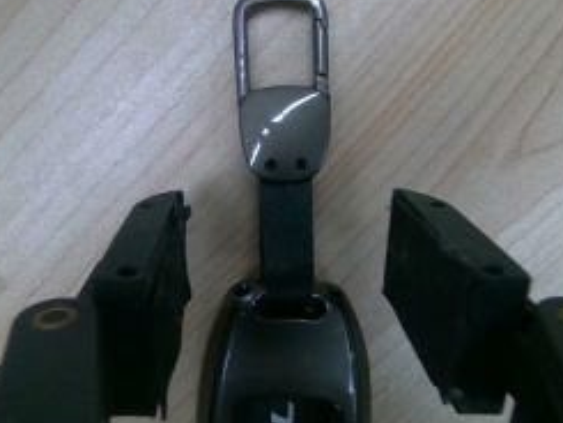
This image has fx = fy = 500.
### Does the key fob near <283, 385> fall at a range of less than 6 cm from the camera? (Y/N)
N

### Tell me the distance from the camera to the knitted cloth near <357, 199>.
knitted cloth not found

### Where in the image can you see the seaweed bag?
not found

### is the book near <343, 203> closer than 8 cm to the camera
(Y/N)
no book in view

